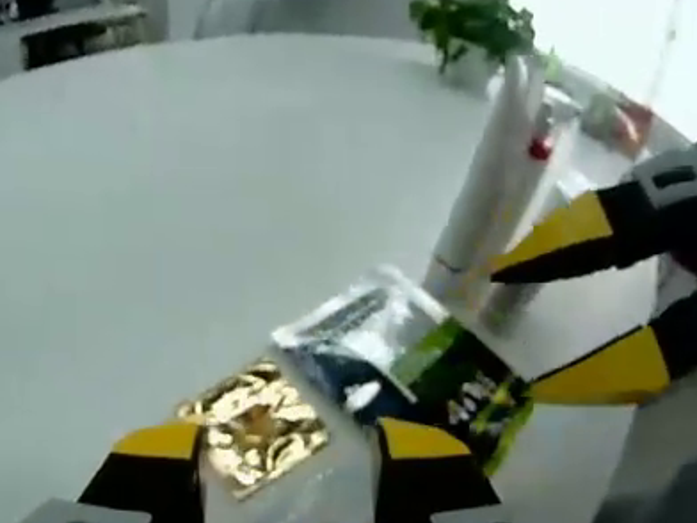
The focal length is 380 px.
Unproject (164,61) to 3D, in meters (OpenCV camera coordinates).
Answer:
(-0.380, -0.434, 0.660)

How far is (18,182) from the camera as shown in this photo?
11.23 inches

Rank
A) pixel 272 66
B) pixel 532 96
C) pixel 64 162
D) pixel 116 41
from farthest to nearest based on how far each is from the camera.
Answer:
pixel 116 41, pixel 272 66, pixel 64 162, pixel 532 96

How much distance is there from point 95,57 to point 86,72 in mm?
142

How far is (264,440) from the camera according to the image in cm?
18.2

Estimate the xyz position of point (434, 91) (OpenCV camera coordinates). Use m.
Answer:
(0.212, -0.388, 0.804)

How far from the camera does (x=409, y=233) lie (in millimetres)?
347

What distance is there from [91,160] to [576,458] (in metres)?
0.531

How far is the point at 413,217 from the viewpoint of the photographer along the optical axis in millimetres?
370

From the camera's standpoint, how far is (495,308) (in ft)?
0.881

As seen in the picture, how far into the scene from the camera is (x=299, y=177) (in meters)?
0.383

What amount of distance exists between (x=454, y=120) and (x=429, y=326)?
519 mm

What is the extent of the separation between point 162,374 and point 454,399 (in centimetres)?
17.8

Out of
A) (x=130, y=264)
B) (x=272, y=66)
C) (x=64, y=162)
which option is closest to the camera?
(x=130, y=264)

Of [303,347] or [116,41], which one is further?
[116,41]

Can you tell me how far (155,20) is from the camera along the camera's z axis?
2.106m

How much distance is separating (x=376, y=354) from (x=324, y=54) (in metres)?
0.892

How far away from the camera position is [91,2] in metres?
2.238

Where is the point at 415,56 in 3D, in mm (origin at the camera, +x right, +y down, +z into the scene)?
(256, -705, 1168)

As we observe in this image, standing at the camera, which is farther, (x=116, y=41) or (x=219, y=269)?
(x=116, y=41)

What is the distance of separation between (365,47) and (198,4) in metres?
1.936

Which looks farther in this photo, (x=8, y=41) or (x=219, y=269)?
(x=8, y=41)

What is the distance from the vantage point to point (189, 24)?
2.199m
